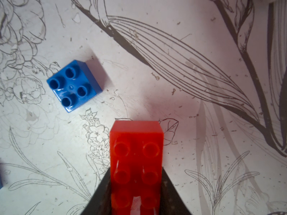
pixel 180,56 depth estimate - 5 in
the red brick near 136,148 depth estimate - 3 in
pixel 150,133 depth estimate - 3 in
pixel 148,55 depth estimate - 5 in
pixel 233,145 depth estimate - 6 in
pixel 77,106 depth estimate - 4 in
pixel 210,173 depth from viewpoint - 6 in
